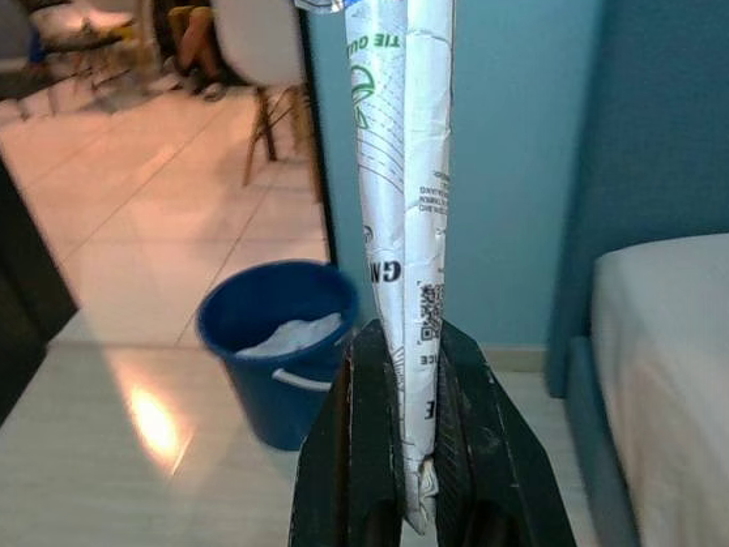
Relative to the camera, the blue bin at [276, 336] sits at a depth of 1060 mm.
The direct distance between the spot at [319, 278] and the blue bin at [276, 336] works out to 148 mm.
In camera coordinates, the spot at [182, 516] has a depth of 918 mm.
